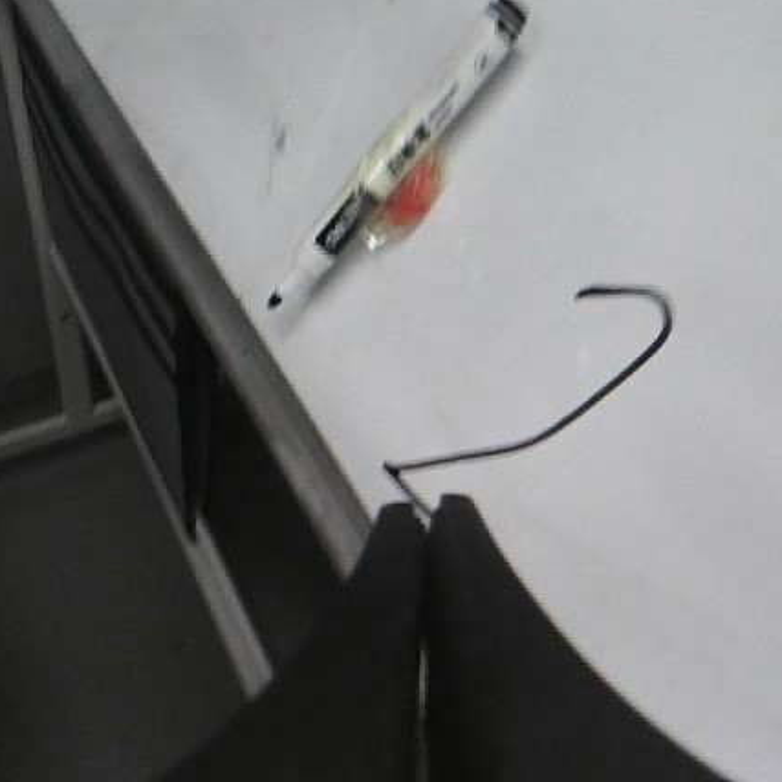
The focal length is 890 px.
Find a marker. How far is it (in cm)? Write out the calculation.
Position in the image: (486, 48)
Endpoints: (269, 308), (519, 4)
Apparent size = √((519 - 269)² + (308 - 4)²) = 394 px
Real size ≈ 14.1 cm
Distance = focal length · real size / apparent size = 890 · 14.1 / 394 = 31.9 cm
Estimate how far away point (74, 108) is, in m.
0.482
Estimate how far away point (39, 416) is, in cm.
132.5
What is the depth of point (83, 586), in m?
1.235
